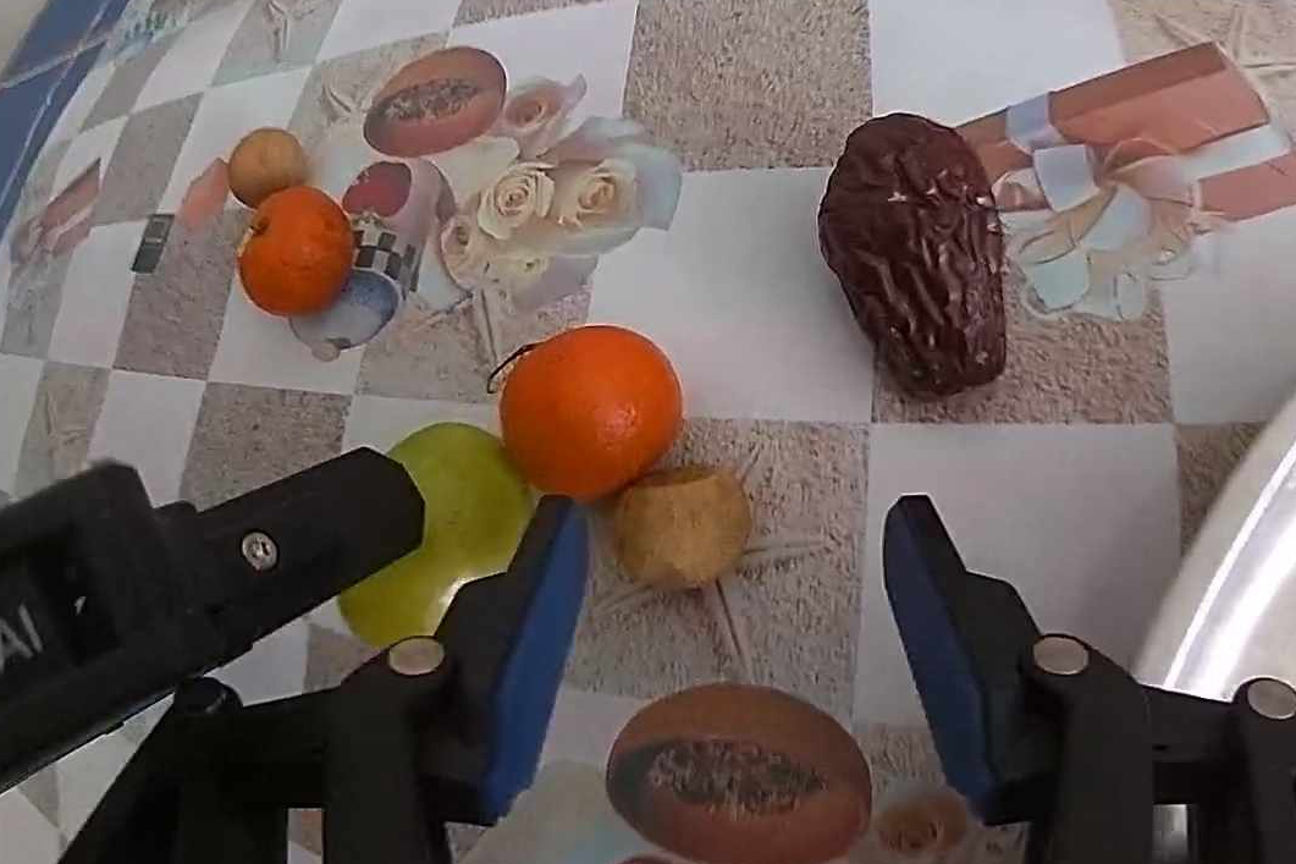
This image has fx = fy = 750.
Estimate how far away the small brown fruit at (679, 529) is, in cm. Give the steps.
True size ≈ 2.4 cm
Opposite edges: (670, 465), (689, 590)
Apparent size = √((689 - 670)² + (590 - 465)²) = 126 px
Distance from the camera = focal length · true size / apparent size = 750 · 2.4 / 126 = 14.3 cm
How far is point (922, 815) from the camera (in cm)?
12.2
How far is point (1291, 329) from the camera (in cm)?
14.0
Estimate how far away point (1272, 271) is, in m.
0.145
